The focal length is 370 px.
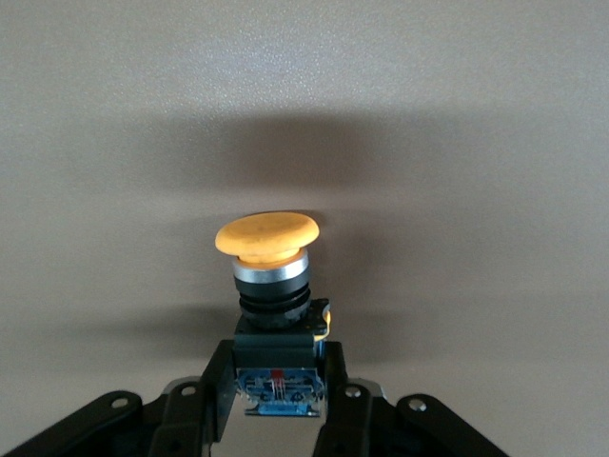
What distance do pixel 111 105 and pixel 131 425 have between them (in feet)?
0.39

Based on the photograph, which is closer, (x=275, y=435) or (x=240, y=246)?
(x=240, y=246)

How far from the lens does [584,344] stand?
17.9 centimetres

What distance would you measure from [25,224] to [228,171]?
9.7 centimetres

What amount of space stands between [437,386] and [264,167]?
14.0 cm

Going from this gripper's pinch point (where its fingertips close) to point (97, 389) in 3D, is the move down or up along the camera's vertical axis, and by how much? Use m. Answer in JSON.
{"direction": "down", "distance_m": 0.024}

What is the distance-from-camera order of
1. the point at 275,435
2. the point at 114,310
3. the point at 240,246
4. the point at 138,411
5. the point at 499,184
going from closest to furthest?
1. the point at 138,411
2. the point at 240,246
3. the point at 499,184
4. the point at 114,310
5. the point at 275,435

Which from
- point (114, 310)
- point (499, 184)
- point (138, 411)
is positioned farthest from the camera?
point (114, 310)

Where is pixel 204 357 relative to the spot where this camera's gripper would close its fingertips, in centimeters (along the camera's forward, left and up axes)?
(2.0, 4.1, -0.4)

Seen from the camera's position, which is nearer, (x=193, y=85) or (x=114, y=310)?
(x=193, y=85)

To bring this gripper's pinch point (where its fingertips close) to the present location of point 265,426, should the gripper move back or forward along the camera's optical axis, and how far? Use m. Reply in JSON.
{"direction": "forward", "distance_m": 0.033}

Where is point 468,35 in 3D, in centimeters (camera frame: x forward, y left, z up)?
(14.0, -6.2, 7.5)

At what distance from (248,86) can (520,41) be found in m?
0.11

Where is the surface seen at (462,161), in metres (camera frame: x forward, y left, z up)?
(0.154, -0.066, 0.029)

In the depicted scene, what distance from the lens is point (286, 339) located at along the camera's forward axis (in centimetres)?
14.3

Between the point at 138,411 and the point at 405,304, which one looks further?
the point at 405,304

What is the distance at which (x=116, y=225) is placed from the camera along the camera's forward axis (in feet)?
0.54

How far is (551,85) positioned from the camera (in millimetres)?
145

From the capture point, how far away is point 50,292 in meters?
0.17

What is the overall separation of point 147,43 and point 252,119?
5.0 cm

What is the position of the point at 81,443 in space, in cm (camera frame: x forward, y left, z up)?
(9.4, 5.8, -5.5)

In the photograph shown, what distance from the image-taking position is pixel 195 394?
11.5 centimetres

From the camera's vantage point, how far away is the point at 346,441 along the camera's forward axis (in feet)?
0.29

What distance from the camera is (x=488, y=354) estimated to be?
0.595 feet

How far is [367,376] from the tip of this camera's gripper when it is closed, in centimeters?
5.0

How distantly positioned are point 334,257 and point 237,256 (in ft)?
0.15

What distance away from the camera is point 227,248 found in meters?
0.14
